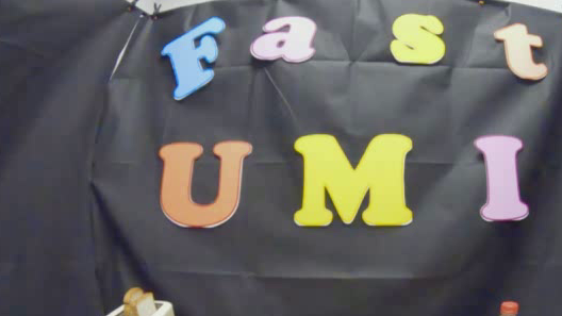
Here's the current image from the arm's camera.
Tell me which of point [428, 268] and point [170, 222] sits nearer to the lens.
Point [428, 268].
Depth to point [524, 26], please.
1.046 m.
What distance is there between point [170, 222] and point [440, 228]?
0.859 m.
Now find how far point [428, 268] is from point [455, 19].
1.070 m.
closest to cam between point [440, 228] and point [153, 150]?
Point [440, 228].
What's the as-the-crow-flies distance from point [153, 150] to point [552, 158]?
1.368 m.
